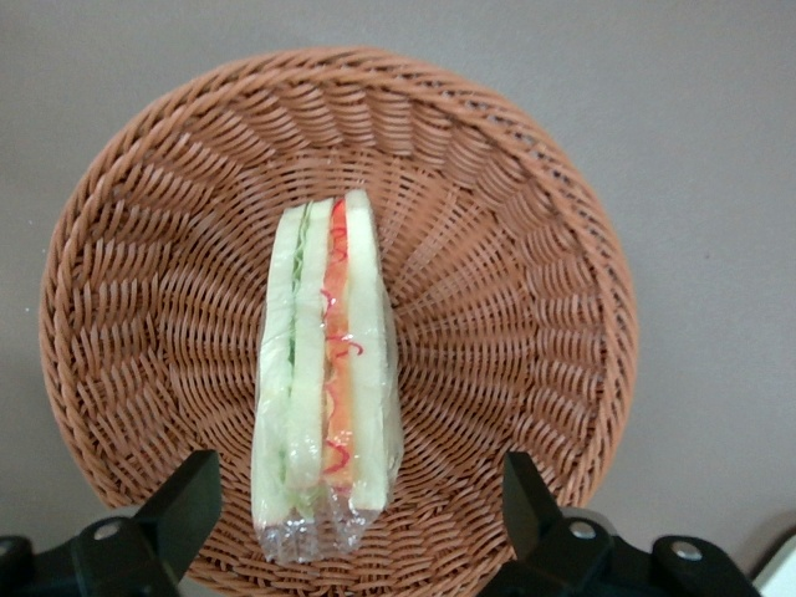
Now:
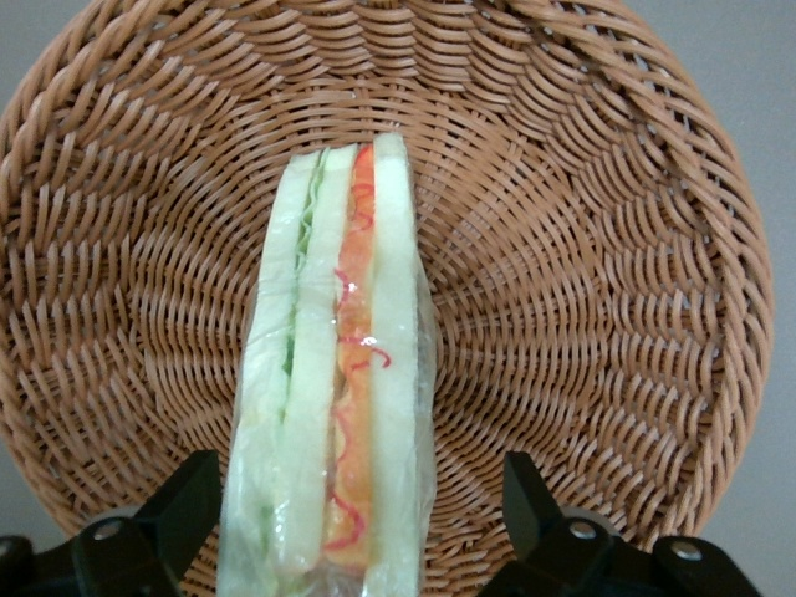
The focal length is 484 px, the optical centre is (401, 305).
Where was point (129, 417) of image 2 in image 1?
[159, 419]
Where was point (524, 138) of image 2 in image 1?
[457, 187]
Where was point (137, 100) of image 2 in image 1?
[169, 173]
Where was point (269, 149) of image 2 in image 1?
[266, 203]
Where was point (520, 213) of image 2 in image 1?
[458, 242]
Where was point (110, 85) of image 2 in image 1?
[151, 165]
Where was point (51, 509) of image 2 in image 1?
[102, 491]
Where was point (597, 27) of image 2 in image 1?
[495, 117]
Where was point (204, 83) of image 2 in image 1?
[217, 158]
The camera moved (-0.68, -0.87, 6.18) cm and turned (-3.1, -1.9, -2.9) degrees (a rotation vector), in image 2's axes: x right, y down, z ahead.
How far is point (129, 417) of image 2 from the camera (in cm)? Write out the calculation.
In image 1: (159, 419)
Lens distortion: small
Without the rotation = (159, 419) rotated by (3.1, 1.9, 2.9) degrees = (176, 379)
Parallax in x = 176 - 129 = 47 px
Pixels from centre = 176 - 401 = -225 px
Depth = (focal length · move right - pixels from centre · move ahead) / parallax = (484 · (-0.68) - (-225) · 6.18) / 47 = (-329.12 - (-1390.5)) / 47 = 1061.38 / 47 = 22.6 cm
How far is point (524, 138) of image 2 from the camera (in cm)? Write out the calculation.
In image 1: (457, 187)
Lens distortion: small
Without the rotation = (457, 187) rotated by (3.1, 1.9, 2.9) degrees = (481, 162)
Parallax in x = 481 - 524 = -43 px
Pixels from centre = 481 - 401 = 80 px
Depth = (focal length · move right - pixels from centre · move ahead) / parallax = (484 · (-0.68) - 80 · 6.18) / (-43) = (-329.12 - 494.4) / (-43) = -823.52 / (-43) = 19.2 cm
